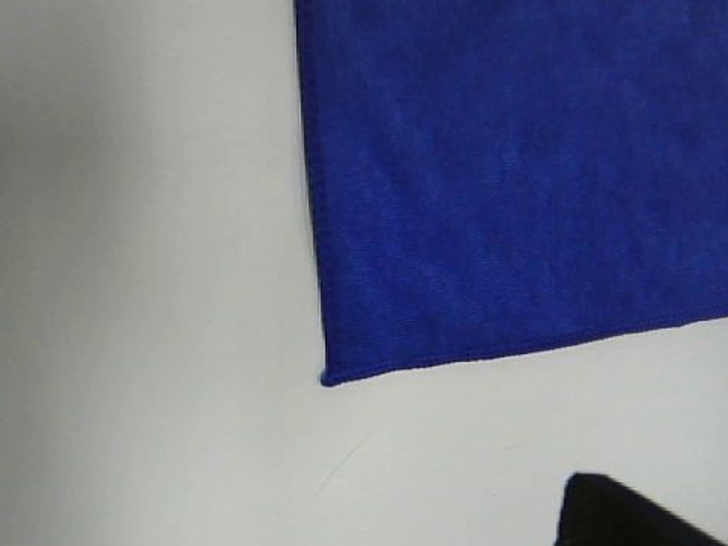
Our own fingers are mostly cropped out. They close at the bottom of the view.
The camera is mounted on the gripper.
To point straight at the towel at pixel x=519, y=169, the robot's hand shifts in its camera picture up.
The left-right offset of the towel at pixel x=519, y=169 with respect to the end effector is 9.5cm to the right.
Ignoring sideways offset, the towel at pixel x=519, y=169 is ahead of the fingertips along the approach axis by 16.7cm.
